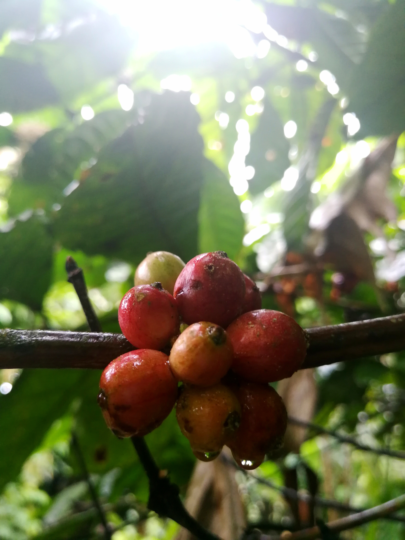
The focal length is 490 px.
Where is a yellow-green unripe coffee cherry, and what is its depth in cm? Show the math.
Location: (159, 270)
Opposite edges: (135, 275), (185, 264)
Size in pixels = sqrt((185 - 135)^2 + (275 - 264)^2) = 51 px
Real size ≈ 1.0 cm
Depth = focal length * real size / size in pixels = 490 * 1.0 / 51 = 9.6 cm
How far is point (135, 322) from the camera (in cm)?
8.1
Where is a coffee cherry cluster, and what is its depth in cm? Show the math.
Location: (202, 358)
Opposite edges: (148, 254), (257, 465)
Size in pixels = sqrt((257 - 148)^2 + (465 - 254)^2) = 237 px
Real size ≈ 3.9 cm
Depth = focal length * real size / size in pixels = 490 * 3.9 / 237 = 8.1 cm
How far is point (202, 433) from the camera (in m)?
0.077
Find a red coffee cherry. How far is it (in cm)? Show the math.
Location: (137, 392)
Opposite edges: (119, 436), (154, 351)
Size in pixels = sqrt((154 - 119)^2 + (436 - 351)^2) = 92 px
Real size ≈ 1.5 cm
Depth = focal length * real size / size in pixels = 490 * 1.5 / 92 = 8.0 cm
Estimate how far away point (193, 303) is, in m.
0.084
